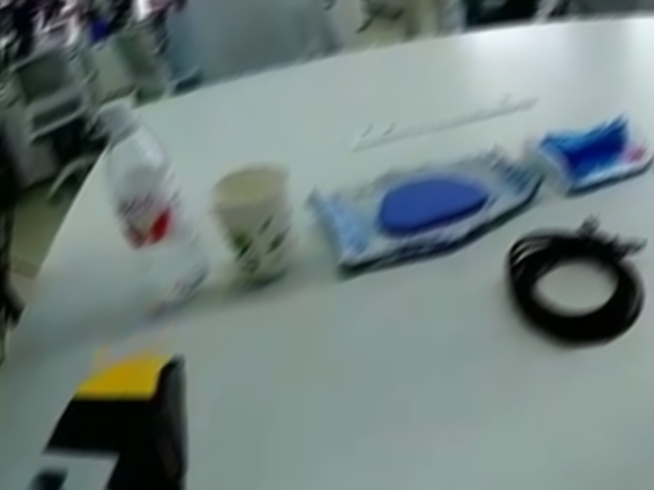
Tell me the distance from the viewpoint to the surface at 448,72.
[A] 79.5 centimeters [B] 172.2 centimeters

A

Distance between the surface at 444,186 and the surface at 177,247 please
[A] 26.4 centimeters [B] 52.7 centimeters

A

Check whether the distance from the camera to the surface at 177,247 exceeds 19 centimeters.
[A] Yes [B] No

A

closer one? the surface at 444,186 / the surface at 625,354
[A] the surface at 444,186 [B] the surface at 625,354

B

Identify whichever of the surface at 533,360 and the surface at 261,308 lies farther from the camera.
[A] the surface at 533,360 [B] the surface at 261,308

B

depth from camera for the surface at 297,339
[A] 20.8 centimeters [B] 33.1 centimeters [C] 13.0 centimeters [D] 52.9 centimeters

B

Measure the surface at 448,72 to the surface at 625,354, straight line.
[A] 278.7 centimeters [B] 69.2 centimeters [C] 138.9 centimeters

B

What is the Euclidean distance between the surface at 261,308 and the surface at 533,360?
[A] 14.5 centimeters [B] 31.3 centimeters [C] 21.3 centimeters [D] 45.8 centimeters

C

